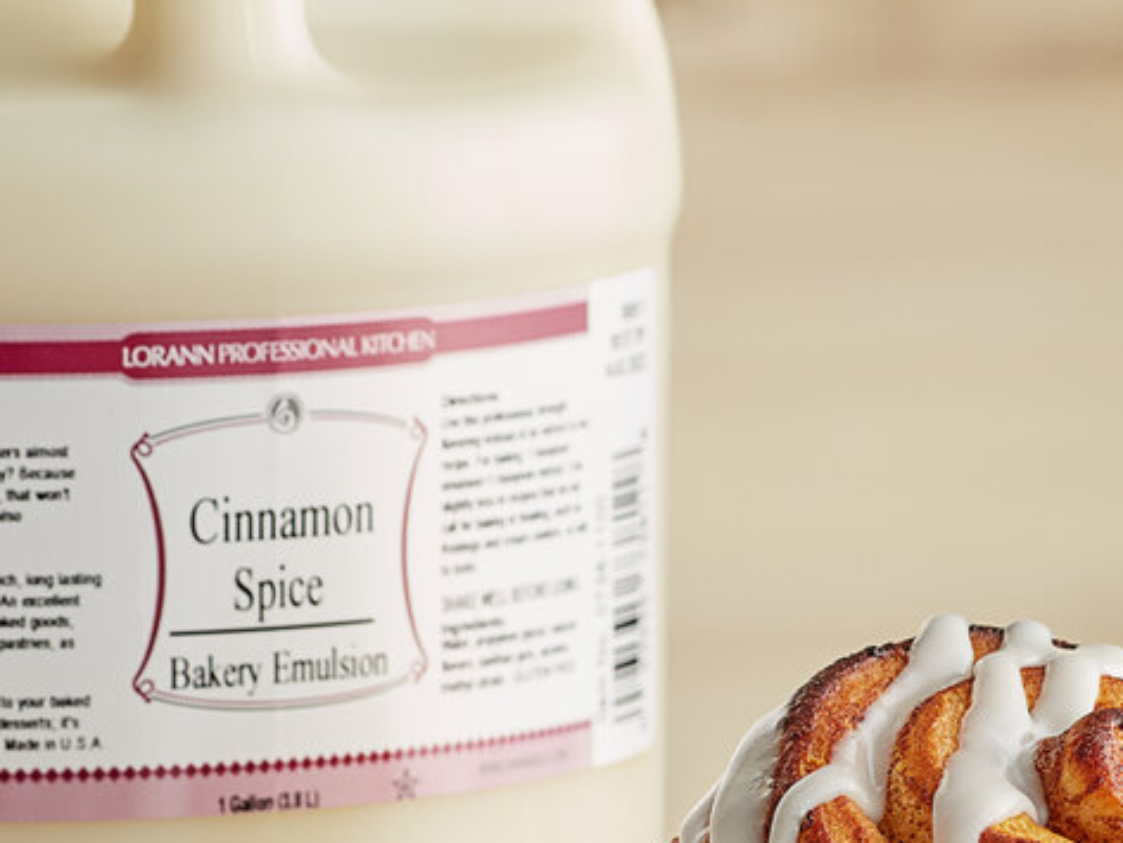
Prompt: Work out how far the barcode is from the camera's viewpoint.
A: 26.1 inches B: 18.2 inches
Response: A: 26.1 inches

Prompt: Please estimate the real-world length of the barcode, taking its longest visible dimension.
A: 2.7 inches B: 1.7 inches
Response: B: 1.7 inches

